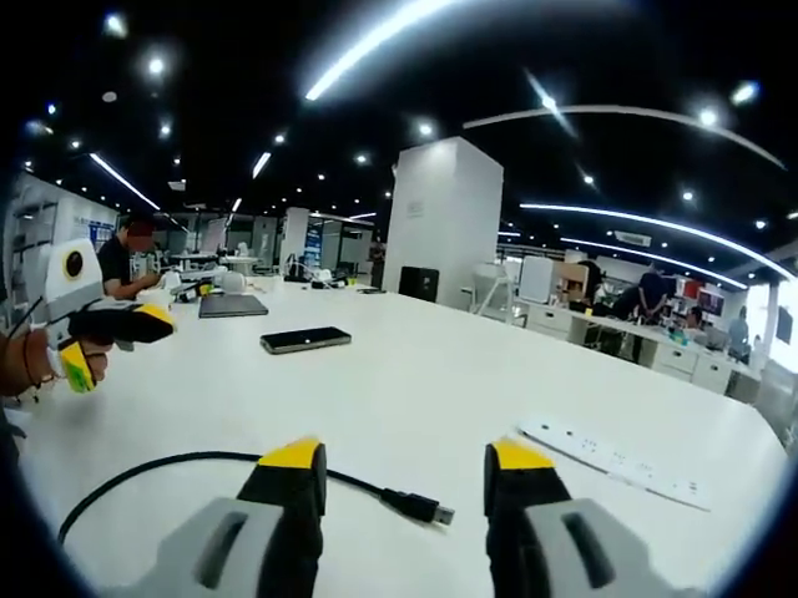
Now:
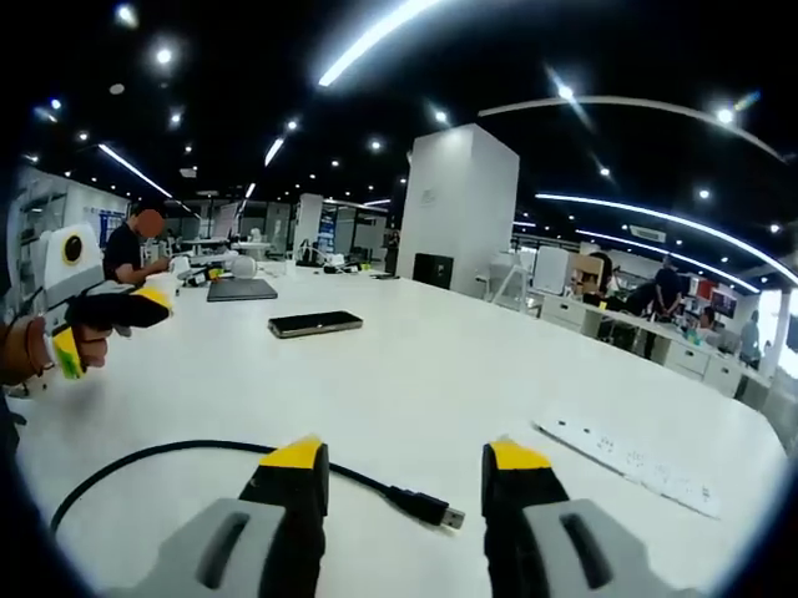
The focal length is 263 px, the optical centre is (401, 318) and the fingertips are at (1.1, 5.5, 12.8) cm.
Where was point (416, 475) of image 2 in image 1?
[408, 477]
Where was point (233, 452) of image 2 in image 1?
[232, 463]
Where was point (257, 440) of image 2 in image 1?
[254, 450]
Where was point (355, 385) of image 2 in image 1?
[347, 397]
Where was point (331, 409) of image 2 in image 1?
[324, 419]
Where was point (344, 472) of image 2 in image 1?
[339, 477]
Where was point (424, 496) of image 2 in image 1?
[416, 496]
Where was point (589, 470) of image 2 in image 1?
[571, 469]
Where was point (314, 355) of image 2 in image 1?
[305, 370]
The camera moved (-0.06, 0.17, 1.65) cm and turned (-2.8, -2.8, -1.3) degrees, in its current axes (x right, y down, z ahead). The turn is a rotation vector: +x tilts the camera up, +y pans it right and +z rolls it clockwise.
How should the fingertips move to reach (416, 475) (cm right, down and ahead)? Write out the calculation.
In image 1: (408, 477)
Lens distortion: too large to triangulate
Depth ≈ 17.2 cm
Right of the camera ≈ 1.1 cm
Down from the camera ≈ 11.8 cm
From the fingertips = (right, down, depth) - fingertips = (1.1, 11.8, 17.2) - (1.1, 5.5, 12.8) = (0.0, 6.3, 4.4) cm
Would closing now pinch that exact spot? no
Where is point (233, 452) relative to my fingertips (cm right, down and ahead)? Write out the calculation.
In image 1: (232, 463)
Lens distortion: too large to triangulate
Depth ≈ 15.3 cm
Right of the camera ≈ -13.0 cm
Down from the camera ≈ 10.4 cm
From the fingertips = (right, down, depth) - fingertips = (-13.0, 10.4, 15.3) - (1.1, 5.5, 12.8) = (-14.1, 4.9, 2.5) cm
Would closing now pinch that exact spot? no
